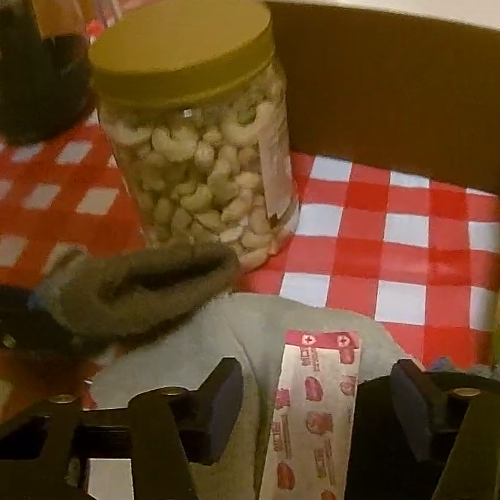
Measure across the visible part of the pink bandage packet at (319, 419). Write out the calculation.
Real size ~ 2.9 cm
Edge pixels: (272, 414), (352, 424)
Size in the image = sqrt((352 - 272)**2 + (424 - 414)**2) = 81 px
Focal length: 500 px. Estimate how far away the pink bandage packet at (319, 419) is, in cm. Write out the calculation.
Distance = focal length * real size / size in the image = 500 * 2.9 / 81 = 17.9 cm
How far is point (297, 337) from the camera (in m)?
0.192
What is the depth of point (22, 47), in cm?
32.7
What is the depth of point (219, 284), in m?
0.226
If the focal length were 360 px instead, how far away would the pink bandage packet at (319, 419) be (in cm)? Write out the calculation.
Distance = focal length * real size / size in the image = 360 * 2.9 / 81 = 12.9 cm
